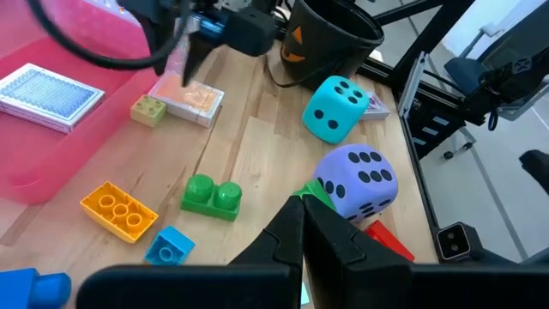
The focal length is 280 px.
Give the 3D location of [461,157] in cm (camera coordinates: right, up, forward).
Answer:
(156.3, -0.2, 233.9)

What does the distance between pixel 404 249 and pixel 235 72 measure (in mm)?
387

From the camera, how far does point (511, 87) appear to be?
2.082 ft

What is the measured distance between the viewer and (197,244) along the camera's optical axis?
29.3 cm

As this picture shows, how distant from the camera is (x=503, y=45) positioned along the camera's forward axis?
6.904 feet

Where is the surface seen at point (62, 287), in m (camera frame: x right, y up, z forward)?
(-0.165, -0.100, 0.212)

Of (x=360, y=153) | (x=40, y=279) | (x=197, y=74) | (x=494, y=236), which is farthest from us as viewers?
(x=494, y=236)

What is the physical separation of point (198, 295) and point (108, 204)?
10.92 inches

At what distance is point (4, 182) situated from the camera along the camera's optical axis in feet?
0.807

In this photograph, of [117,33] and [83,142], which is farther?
[117,33]

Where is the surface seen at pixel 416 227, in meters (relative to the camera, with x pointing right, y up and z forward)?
(0.213, -0.108, 0.422)

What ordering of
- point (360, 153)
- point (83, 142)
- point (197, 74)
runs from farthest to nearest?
point (197, 74) → point (360, 153) → point (83, 142)

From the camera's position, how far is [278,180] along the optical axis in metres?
0.384

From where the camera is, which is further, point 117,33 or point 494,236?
point 494,236

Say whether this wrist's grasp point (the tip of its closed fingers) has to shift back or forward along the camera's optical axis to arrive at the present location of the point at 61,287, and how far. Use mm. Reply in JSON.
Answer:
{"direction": "forward", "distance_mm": 102}

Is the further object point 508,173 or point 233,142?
point 508,173

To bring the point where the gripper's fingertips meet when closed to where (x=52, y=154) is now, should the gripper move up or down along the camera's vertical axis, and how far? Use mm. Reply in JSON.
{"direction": "up", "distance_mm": 21}

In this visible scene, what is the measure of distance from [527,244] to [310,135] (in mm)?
2315

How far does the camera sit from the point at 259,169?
384mm

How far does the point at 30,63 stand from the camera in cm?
32.7

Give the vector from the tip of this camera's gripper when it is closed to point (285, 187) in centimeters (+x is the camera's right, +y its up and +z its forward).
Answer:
(0.1, -2.2, 27.1)

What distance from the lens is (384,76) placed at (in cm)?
68.4

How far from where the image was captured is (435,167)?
6.927ft

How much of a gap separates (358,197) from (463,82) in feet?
7.283

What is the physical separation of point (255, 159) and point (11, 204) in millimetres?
258

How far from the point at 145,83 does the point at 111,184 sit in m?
0.154

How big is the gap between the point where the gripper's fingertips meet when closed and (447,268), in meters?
0.075
